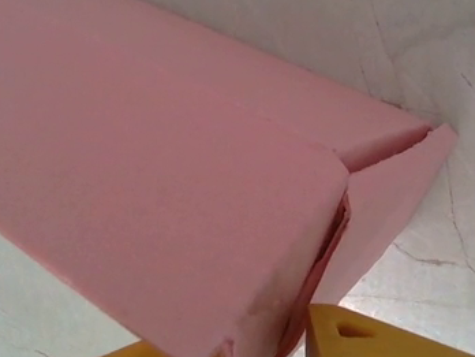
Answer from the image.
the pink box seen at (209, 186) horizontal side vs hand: left
